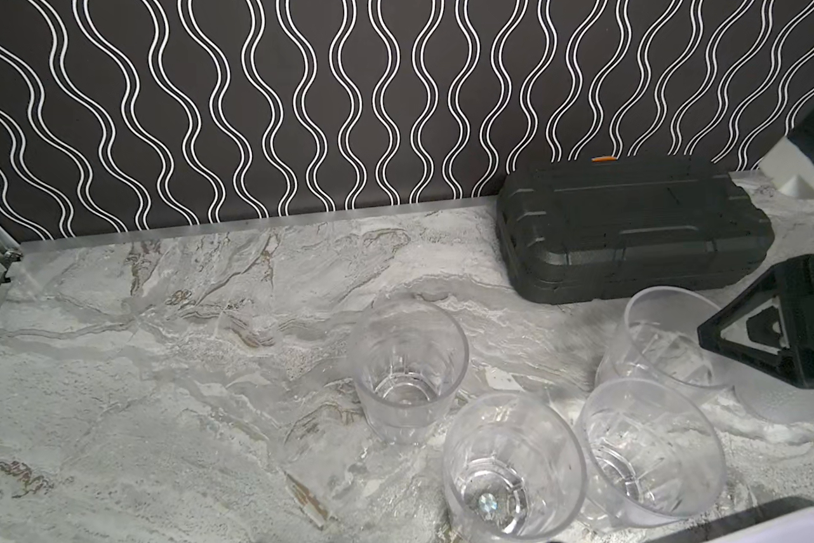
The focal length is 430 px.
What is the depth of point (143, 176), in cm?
46.3
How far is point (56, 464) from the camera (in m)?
0.328
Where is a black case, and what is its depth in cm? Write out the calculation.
Location: (603, 229)
Edge pixels: (499, 239), (762, 213)
Apparent span = √((762 - 499)² + (239 - 213)²) = 264 px
Real span ≈ 25.3 cm
Distance from the camera = focal length × real span / apparent span = 430 × 25.3 / 264 = 41.2 cm
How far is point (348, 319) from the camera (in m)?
0.416
